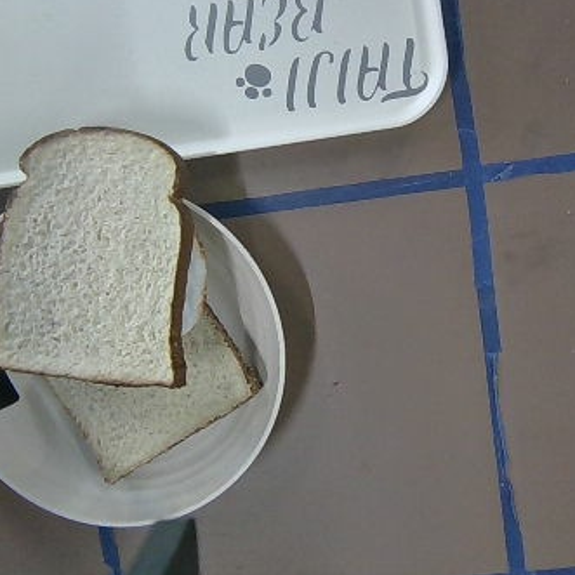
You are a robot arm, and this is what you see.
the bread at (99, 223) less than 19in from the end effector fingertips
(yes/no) yes
